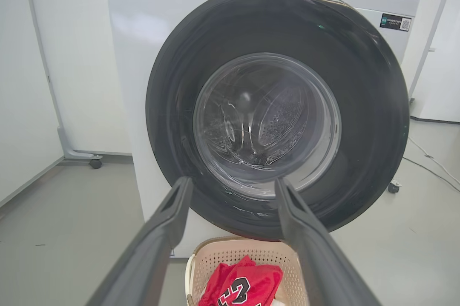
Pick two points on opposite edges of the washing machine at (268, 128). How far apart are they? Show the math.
Actual span ≈ 56.3 cm
Edge pixels: (129, 128), (408, 128)
Apparent span = 408 - 129 = 279 px
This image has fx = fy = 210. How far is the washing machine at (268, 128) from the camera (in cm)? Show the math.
Distance = focal length × actual span / apparent span = 210 × 56.3 / 279 = 42.4 cm
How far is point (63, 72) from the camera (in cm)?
95.4
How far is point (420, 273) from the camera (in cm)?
73.1
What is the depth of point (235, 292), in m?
0.454
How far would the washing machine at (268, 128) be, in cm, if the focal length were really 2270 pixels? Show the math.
Distance = focal length × actual span / apparent span = 2270 × 56.3 / 279 = 458.1 cm
